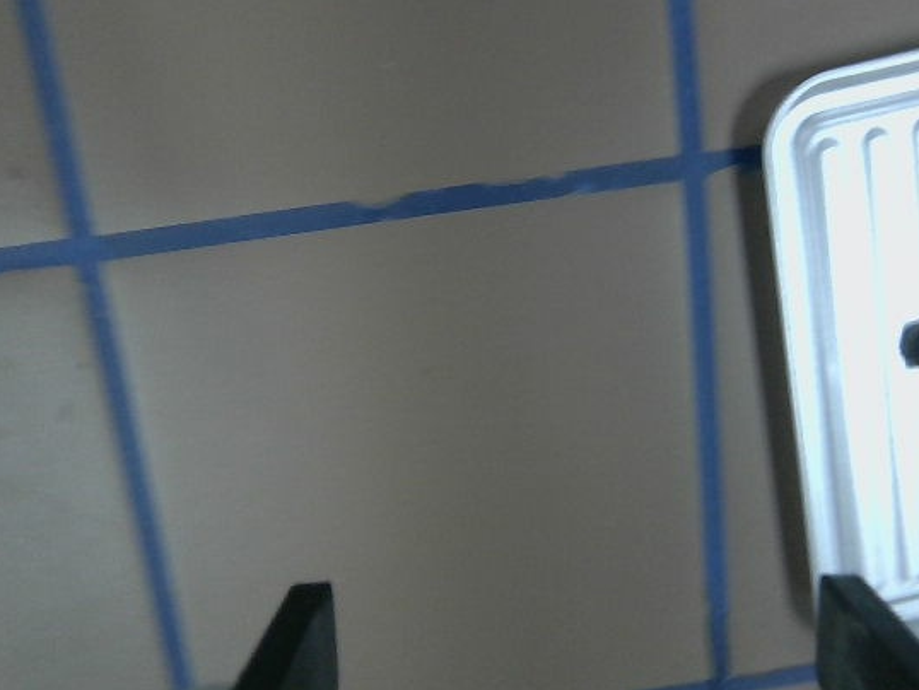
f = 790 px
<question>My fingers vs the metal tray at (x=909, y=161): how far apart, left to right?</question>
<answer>Right: 14.5 centimetres.</answer>
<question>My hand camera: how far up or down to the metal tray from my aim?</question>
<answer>Up: 9.9 centimetres.</answer>
